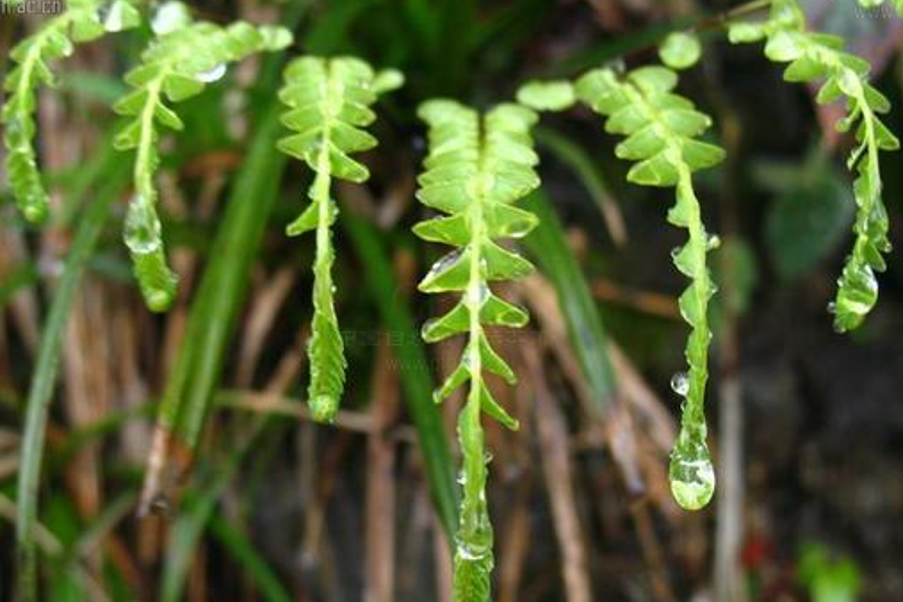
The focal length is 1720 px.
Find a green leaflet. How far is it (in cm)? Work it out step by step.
Pixel: (668, 166)
Opposite edges: (643, 70), (707, 501)
Size in the image = √((707 - 643)² + (501 - 70)²) = 436 px
Actual size ≈ 4.5 cm
Depth = focal length · actual size / size in the image = 1720 · 4.5 / 436 = 17.8 cm
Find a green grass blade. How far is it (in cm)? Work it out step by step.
Pixel: (228, 268)
Opposite edges: (182, 442), (278, 54)
Size in the image = √((278 - 182)² + (442 - 54)²) = 400 px
Actual size ≈ 4.7 cm
Depth = focal length · actual size / size in the image = 1720 · 4.7 / 400 = 20.2 cm
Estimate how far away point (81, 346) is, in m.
0.259
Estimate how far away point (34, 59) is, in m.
0.182
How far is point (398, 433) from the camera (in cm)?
24.3
